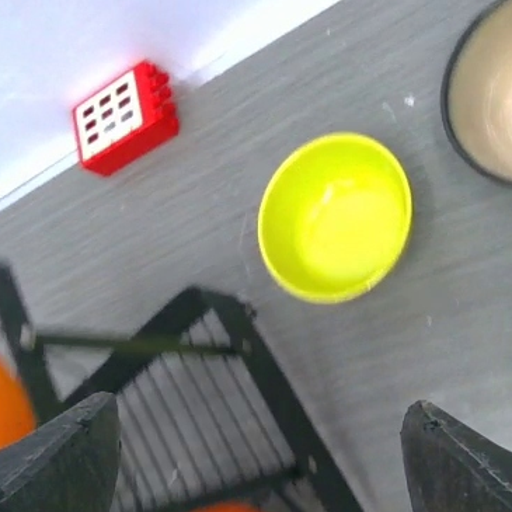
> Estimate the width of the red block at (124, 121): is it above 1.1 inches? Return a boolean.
True
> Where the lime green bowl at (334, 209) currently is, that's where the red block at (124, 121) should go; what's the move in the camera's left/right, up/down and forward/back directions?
Right: 7.1 inches, down: 3.9 inches and back: 3.7 inches
